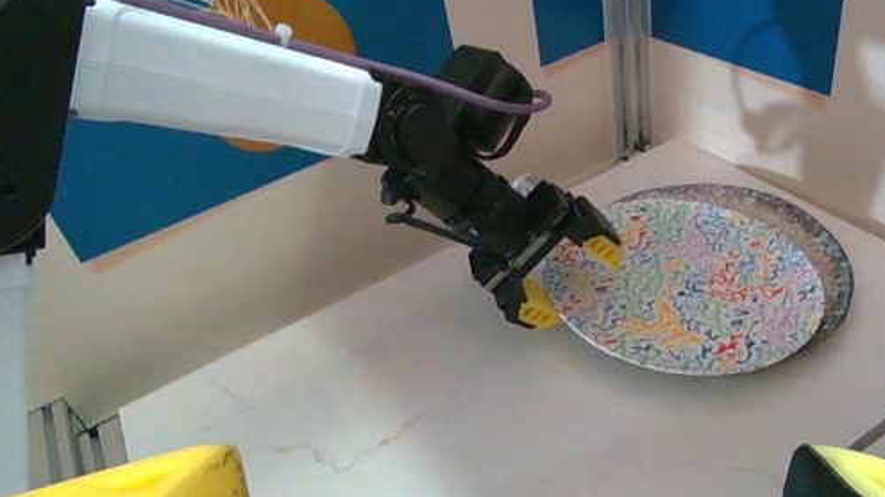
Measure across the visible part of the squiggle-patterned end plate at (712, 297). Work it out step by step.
True size ≈ 25.0 cm
Opposite edges: (542, 273), (823, 301)
Size in the image = √((823 − 542)² + (301 − 273)²) = 282 px
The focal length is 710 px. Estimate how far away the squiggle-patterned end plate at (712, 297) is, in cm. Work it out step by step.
Depth = focal length × true size / size in the image = 710 × 25.0 / 282 = 62.9 cm
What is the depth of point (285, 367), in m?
0.67
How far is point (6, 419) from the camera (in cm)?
33.8
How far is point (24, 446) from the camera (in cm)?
35.0
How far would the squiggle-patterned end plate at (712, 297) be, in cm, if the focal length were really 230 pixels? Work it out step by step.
Depth = focal length × true size / size in the image = 230 × 25.0 / 282 = 20.4 cm
